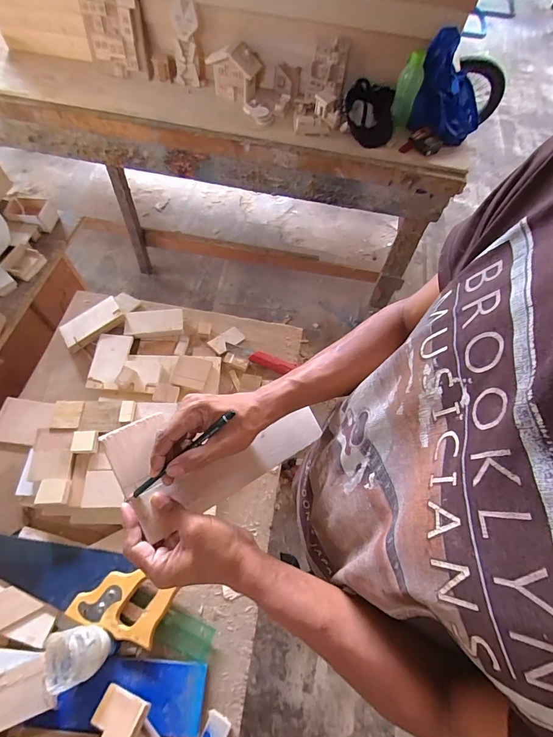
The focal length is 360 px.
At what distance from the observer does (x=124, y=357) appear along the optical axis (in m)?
0.751

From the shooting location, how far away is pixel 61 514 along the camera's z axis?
610 mm

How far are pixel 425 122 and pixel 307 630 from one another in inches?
53.16

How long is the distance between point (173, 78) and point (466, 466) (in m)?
1.555

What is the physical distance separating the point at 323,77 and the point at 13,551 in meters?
1.445

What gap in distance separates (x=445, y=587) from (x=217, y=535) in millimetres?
212

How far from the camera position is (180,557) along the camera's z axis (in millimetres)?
350

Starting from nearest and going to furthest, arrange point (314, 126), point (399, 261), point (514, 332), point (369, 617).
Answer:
point (514, 332) → point (369, 617) → point (314, 126) → point (399, 261)

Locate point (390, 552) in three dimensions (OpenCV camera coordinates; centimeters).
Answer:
(8.6, 13.9, 27.5)

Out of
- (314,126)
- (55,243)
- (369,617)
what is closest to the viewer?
(369,617)

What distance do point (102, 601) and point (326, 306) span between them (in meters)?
1.495

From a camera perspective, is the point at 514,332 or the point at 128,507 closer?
the point at 514,332

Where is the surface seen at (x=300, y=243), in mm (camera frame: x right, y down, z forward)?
(128, -665, 1947)

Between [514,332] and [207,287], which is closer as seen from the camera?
[514,332]

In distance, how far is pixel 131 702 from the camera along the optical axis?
0.471 m

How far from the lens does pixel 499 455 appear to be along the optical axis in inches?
7.90

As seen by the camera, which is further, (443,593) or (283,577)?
(283,577)

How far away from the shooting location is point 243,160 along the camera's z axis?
4.089 feet

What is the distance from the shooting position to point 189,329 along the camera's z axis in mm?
812

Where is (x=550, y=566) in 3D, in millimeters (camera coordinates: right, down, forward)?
(129, 94, 172)

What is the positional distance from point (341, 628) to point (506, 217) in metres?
0.374

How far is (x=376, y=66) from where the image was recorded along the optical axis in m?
1.165

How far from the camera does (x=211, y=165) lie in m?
1.283
